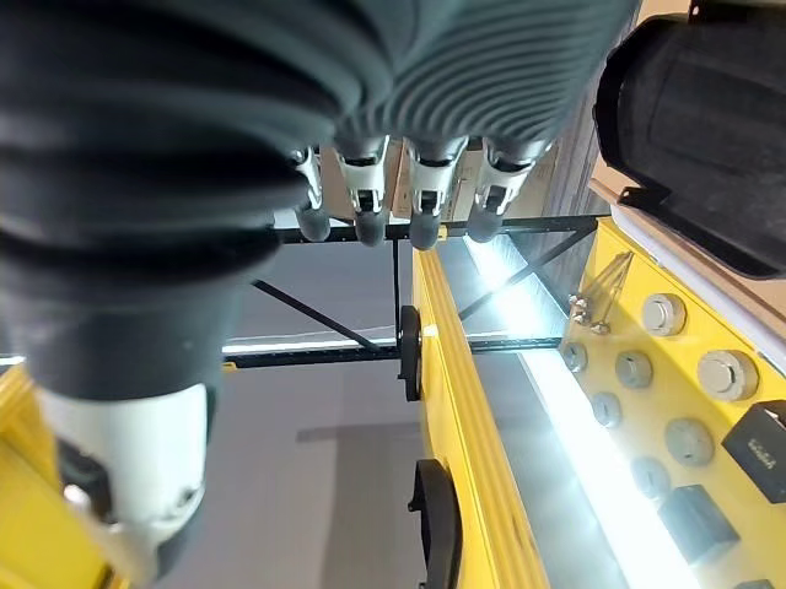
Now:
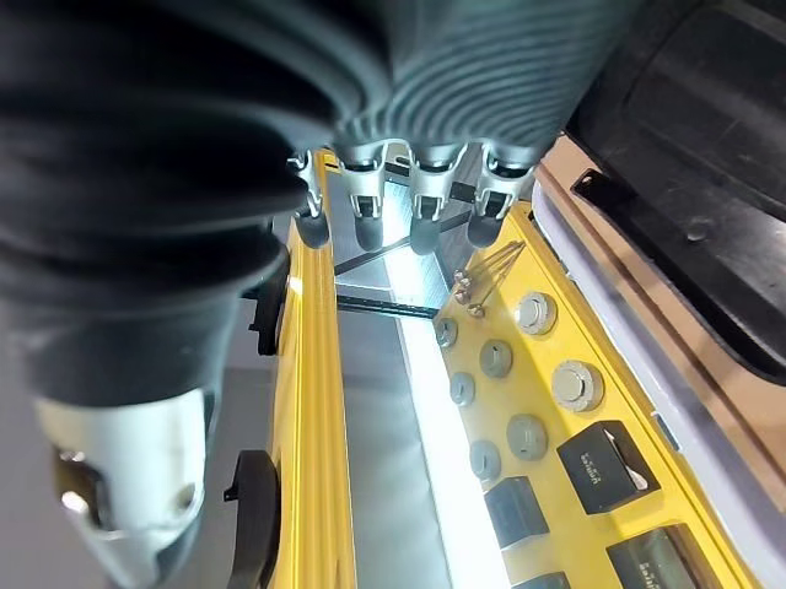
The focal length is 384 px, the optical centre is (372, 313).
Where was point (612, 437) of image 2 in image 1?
[775, 415]
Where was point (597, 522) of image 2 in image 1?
[785, 511]
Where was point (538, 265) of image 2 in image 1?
[652, 269]
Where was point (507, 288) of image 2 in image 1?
[627, 298]
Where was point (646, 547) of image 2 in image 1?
out of view
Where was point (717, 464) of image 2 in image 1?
out of view
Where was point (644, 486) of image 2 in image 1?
out of view
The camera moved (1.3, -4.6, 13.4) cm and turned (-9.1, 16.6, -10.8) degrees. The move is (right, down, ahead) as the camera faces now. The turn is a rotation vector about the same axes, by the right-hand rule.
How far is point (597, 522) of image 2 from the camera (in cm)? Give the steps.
Same point in image 1: (785, 511)
Lens distortion: too large to triangulate
Estimated depth ≈ 60.0 cm
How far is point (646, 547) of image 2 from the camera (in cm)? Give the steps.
Same point in image 1: out of view, so can't triangulate
Estimated depth ≈ 50.5 cm
